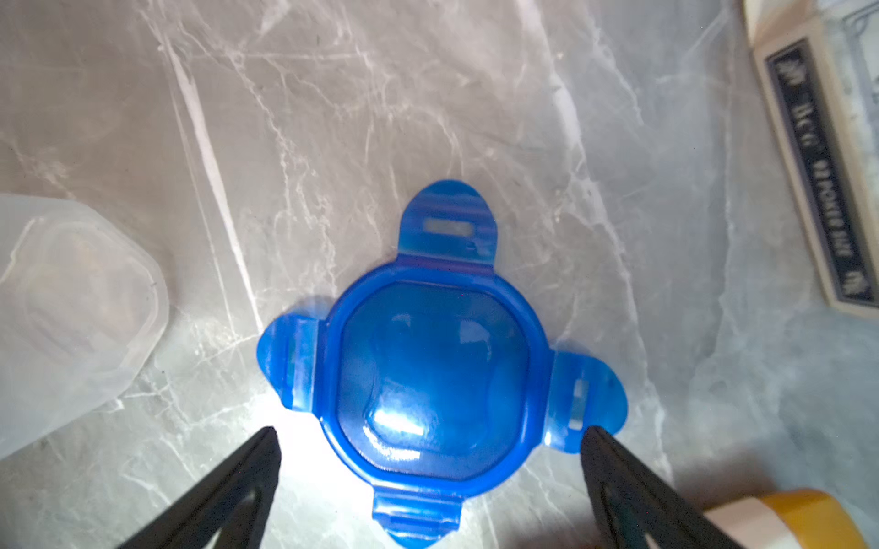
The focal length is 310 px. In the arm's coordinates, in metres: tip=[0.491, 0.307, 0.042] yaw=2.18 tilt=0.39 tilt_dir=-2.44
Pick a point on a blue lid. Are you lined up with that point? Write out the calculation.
Blue lid: pixel (435, 376)
Going straight down, the gripper lands at: (433, 409)
Error right in the image ≈ 0.001 m
Error up in the image ≈ 0.012 m
Image right, in the arm's axes = (cos(yaw), sin(yaw)) = (cos(2.18), sin(2.18)) = (-0.572, 0.820)
Image up, in the arm's axes = (-sin(yaw), cos(yaw)) = (-0.820, -0.572)
Move = error right * image right + error up * image up = 0.001 * (-0.572, 0.820) + 0.012 * (-0.820, -0.572) = (-0.010, -0.006) m
Target = tip + move = (0.491, 0.307) + (-0.010, -0.006) = (0.481, 0.301) m
Length of the move = sqrt((-0.010)^2 + (-0.006)^2) = 0.012 m
Lined up (within 0.02 m)? 0.012 < 0.02, so yes
